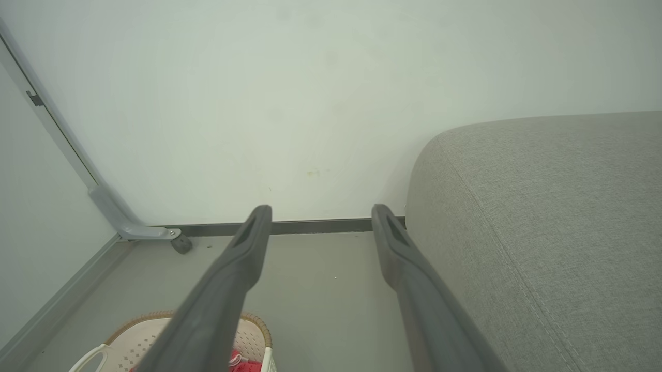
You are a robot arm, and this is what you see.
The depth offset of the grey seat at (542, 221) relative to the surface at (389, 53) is -22.0 cm.
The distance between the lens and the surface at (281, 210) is 70.9 cm.
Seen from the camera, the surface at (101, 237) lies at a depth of 69.3 cm.
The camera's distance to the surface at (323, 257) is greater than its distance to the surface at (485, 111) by 17.0 cm.
